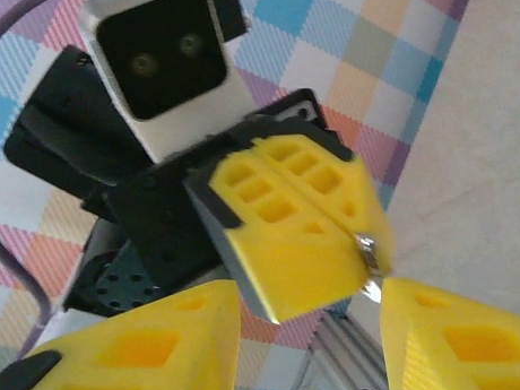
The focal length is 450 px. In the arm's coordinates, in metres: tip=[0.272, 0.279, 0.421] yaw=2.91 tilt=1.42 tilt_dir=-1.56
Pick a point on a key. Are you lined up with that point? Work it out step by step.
Key: at (369, 259)
Spot straight below the gripper: right of the picture
Offset right in the picture ≈ -0.007 m
Offset up in the picture ≈ 0.021 m
Picture right, in the arm's axes = (cos(yaw), sin(yaw)) = (cos(2.91), sin(2.91)) = (-0.973, 0.230)
Picture up, in the arm's axes = (-sin(yaw), cos(yaw)) = (-0.230, -0.973)
Move = offset right × picture right + offset up × picture up = -0.007 × (-0.973, 0.230) + 0.021 × (-0.230, -0.973) = (0.002, -0.022) m
New position = tip + move = (0.272, 0.279) + (0.002, -0.022) = (0.274, 0.257) m
Length of the move = √(0.002² + (-0.022)²) = 0.022 m
Lined up (within 0.02 m)? 0.022 ≥ 0.02, so no
